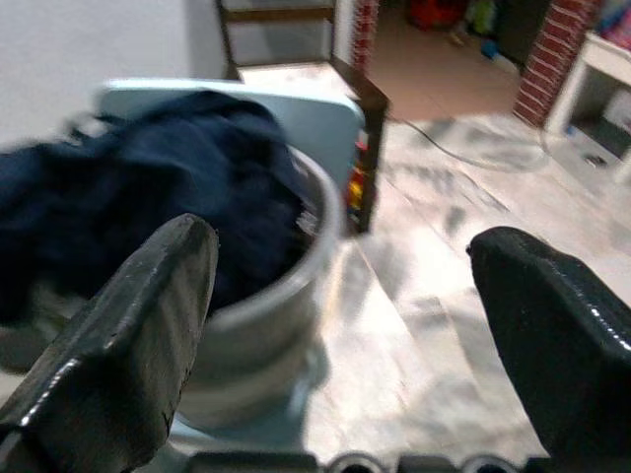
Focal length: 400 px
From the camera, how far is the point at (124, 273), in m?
Seen from the camera, the point at (124, 273) lies at a depth of 0.070 m.
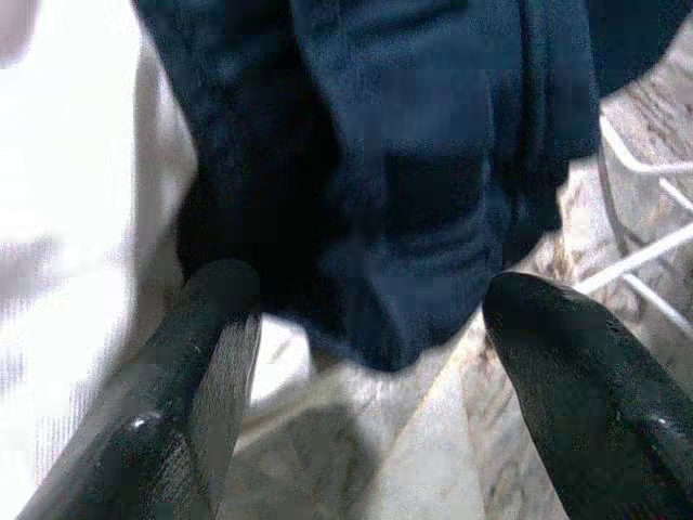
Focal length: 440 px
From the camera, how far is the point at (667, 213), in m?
Seen from the camera, the point at (667, 213) lies at a depth of 0.977 m.
